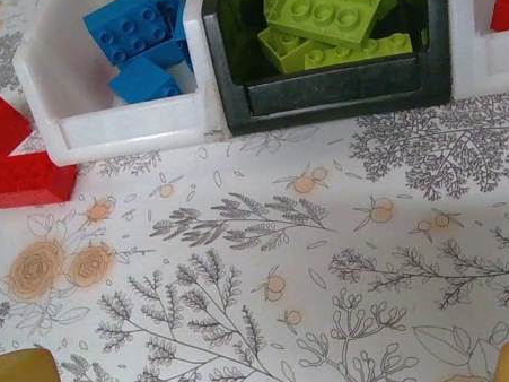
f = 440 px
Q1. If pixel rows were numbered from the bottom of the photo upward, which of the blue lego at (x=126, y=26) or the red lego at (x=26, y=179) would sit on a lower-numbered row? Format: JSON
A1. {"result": "the red lego"}

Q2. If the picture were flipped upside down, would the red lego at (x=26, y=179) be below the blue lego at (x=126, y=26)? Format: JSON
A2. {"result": "no"}

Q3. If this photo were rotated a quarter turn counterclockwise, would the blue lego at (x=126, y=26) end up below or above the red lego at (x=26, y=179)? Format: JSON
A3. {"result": "above"}

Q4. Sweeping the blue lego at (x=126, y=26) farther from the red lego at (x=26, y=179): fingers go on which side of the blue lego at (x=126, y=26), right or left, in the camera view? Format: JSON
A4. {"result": "left"}

